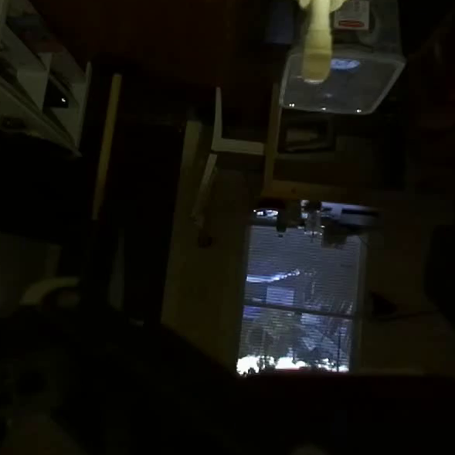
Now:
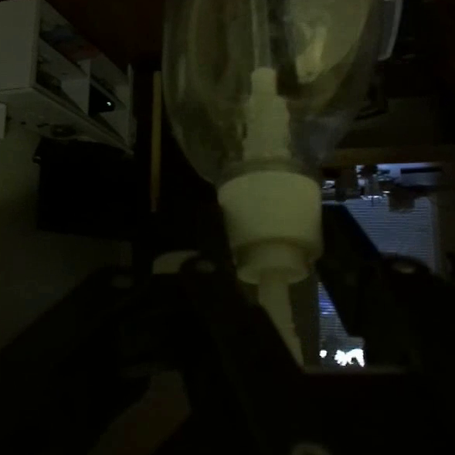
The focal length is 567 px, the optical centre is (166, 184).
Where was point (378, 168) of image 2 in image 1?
[322, 205]
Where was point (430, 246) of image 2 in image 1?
[355, 282]
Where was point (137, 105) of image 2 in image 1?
[90, 105]
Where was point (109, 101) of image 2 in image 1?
[64, 98]
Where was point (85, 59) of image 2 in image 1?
[46, 52]
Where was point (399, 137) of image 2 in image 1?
[343, 176]
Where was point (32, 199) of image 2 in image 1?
out of view
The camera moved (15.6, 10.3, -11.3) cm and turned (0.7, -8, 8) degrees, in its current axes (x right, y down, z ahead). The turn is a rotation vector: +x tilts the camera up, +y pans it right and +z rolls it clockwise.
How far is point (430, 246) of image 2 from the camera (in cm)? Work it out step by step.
In image 1: (355, 282)
Lens distortion: small
With the camera's turn undone = (355, 282) rotated by (-0.7, 8, -8) degrees = (462, 261)
Disparity in x = 462 - 430 = 32 px
Pixels from centre = 462 - 166 = 296 px
Depth = (focal length × move right - pixels from centre × move ahead) / disparity = (567 × 15.6 - 296 × (-11.3)) / 32 = (8845.2 - (-3344.8)) / 32 = 12190 / 32 = 380.9 cm
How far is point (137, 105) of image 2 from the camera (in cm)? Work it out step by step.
In image 1: (90, 105)
Lens distortion: small
With the camera's turn undone = (90, 105) rotated by (-0.7, 8, -8) degrees = (160, 119)
Disparity in x = 160 - 137 = 23 px
Pixels from centre = 160 - 166 = -6 px
Depth = (focal length × move right - pixels from centre × move ahead) / disparity = (567 × 15.6 - (-6) × (-11.3)) / 23 = (8845.2 - 67.8) / 23 = 8777.4 / 23 = 381.6 cm
